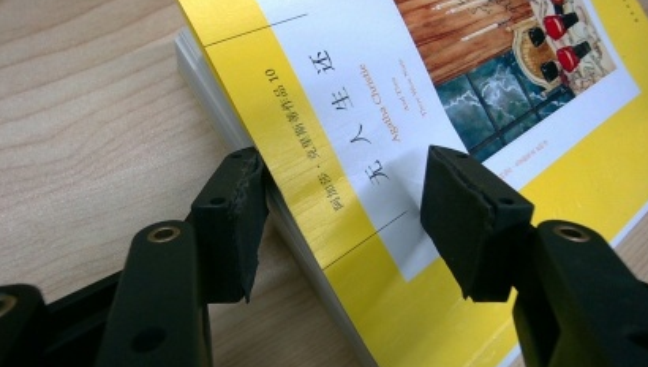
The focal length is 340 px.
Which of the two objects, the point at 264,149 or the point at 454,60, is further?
the point at 454,60

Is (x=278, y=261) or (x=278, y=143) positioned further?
(x=278, y=261)

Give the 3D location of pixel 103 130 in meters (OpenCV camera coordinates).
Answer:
(-0.074, -0.018, 0.114)

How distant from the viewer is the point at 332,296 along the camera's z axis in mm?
100

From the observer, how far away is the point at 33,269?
0.317 feet

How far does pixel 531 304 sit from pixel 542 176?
0.076 m

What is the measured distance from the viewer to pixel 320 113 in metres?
0.102

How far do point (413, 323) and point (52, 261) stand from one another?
0.105 m

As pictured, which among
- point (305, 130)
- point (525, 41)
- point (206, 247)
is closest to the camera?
point (206, 247)

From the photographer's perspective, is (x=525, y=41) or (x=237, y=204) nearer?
(x=237, y=204)

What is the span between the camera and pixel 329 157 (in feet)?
0.333

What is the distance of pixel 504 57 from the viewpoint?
0.455ft

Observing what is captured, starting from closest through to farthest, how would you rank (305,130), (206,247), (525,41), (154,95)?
(206,247) < (305,130) < (154,95) < (525,41)

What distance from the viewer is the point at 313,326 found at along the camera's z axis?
112 mm

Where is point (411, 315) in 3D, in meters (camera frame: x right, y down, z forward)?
(0.024, 0.036, 0.095)

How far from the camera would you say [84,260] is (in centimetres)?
10.1

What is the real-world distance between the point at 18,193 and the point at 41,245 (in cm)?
1.8

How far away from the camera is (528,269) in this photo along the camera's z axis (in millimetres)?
70

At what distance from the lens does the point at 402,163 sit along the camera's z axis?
0.107m

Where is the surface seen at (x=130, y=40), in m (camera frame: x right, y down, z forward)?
(-0.072, -0.053, 0.127)

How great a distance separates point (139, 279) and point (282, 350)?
6.4 centimetres

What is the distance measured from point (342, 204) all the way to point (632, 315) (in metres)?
0.066

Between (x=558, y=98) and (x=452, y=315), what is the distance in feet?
0.351
